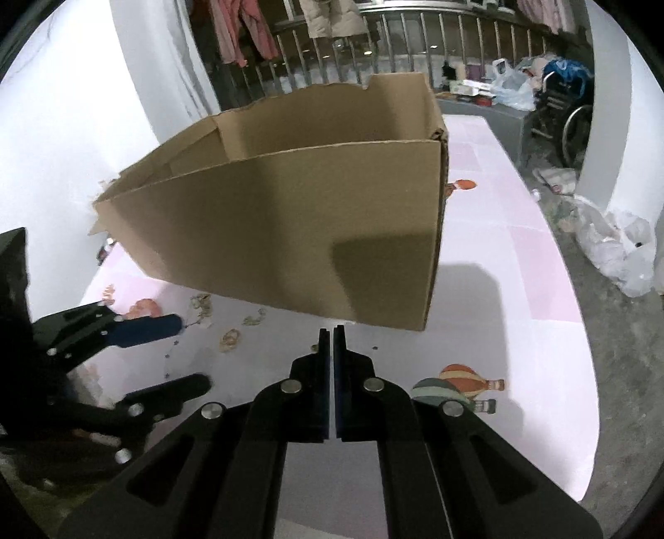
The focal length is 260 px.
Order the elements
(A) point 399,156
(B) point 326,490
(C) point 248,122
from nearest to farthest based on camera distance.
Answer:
(A) point 399,156
(B) point 326,490
(C) point 248,122

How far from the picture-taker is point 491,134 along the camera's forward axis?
1.034 feet

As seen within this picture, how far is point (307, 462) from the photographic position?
108mm

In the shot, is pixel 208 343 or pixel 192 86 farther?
pixel 192 86

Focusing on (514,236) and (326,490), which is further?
(514,236)

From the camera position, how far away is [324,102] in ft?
0.79

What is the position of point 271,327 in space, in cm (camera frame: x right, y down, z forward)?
(-3.9, 3.5, 16.8)

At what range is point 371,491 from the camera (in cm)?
9.2

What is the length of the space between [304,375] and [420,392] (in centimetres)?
7.2

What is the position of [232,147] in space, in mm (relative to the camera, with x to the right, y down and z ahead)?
(-142, -189, 323)

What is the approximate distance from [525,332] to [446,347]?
57mm

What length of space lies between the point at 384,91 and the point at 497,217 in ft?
0.56

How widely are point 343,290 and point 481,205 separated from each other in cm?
17.4

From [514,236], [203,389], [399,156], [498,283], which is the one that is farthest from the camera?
[514,236]

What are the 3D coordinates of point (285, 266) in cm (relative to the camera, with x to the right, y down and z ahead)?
(-2.2, -0.5, 12.9)

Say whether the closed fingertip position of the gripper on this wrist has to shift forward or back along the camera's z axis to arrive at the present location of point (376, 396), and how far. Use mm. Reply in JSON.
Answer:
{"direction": "back", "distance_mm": 55}

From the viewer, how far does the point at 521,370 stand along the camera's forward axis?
0.11 metres

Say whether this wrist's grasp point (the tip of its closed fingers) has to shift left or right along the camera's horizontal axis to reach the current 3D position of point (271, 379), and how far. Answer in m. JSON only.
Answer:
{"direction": "left", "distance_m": 0.036}

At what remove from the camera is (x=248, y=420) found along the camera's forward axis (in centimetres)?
6.2

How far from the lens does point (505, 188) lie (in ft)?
0.71

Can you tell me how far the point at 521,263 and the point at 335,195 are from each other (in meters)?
0.16

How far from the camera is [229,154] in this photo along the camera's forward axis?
1.095 ft

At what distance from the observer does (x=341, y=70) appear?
1614 mm

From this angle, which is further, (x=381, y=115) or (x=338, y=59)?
(x=338, y=59)

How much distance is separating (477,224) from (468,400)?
0.15 m

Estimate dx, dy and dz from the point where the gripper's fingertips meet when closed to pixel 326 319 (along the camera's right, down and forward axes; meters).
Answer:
(-0.003, -0.008, 0.034)

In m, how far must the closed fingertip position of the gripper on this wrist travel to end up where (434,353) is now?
0.06
